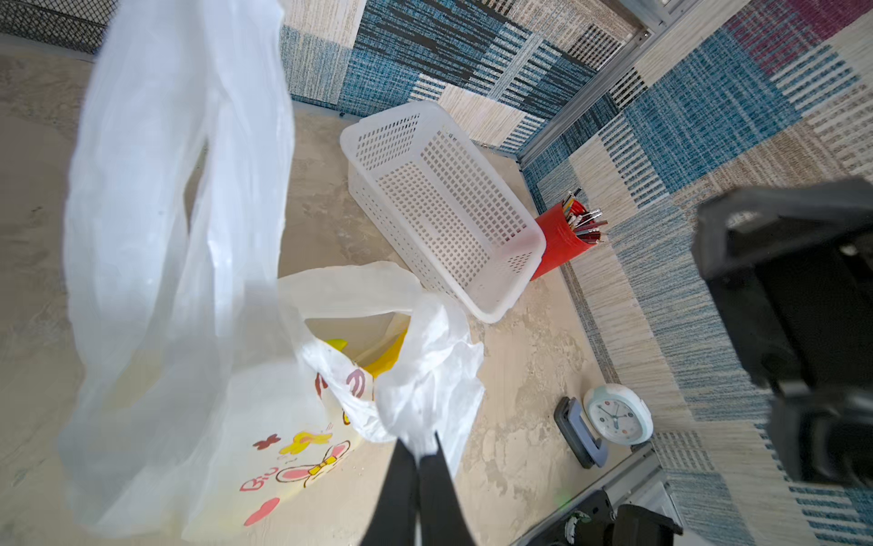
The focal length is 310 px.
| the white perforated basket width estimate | 36.0 centimeters |
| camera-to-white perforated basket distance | 64.5 centimeters |
